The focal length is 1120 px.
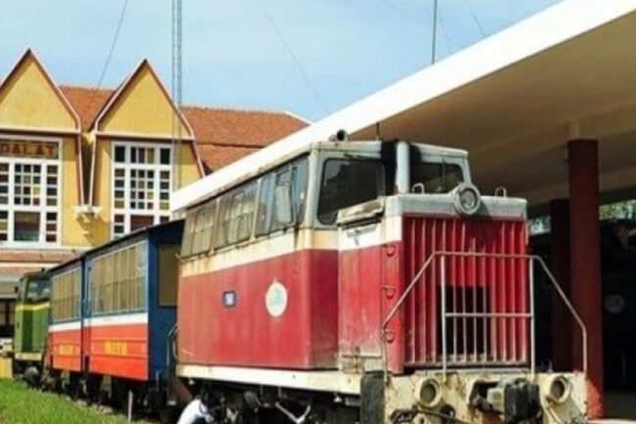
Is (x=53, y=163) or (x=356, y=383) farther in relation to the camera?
(x=53, y=163)

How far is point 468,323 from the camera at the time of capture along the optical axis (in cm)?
1086

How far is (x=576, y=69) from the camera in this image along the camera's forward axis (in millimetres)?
13703

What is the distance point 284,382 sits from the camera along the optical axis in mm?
11878

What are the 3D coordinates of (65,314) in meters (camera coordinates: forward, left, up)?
(25.53, 5.82, -2.36)

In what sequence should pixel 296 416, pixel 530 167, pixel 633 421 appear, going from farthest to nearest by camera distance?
pixel 530 167, pixel 633 421, pixel 296 416

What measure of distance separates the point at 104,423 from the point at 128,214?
26890 mm

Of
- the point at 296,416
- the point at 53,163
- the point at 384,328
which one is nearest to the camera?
the point at 384,328

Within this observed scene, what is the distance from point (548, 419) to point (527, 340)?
845 mm

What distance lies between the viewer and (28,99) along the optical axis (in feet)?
141

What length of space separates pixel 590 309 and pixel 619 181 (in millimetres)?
6509

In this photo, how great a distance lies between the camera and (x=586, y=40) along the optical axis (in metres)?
12.3

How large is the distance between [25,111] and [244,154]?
10.4 metres

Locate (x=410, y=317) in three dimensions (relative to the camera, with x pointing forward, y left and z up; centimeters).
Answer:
(1055, -87, -99)

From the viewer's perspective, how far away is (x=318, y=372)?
36.8 feet

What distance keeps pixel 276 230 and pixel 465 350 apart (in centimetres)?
248

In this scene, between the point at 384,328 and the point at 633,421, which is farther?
the point at 633,421

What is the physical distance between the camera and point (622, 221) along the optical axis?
26793 millimetres

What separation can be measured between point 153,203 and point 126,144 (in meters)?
2.63

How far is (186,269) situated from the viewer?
15638mm

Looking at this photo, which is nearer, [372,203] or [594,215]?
[372,203]

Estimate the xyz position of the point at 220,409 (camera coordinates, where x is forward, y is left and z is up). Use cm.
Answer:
(1480, 130, -264)

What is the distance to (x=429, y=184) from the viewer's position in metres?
11.5
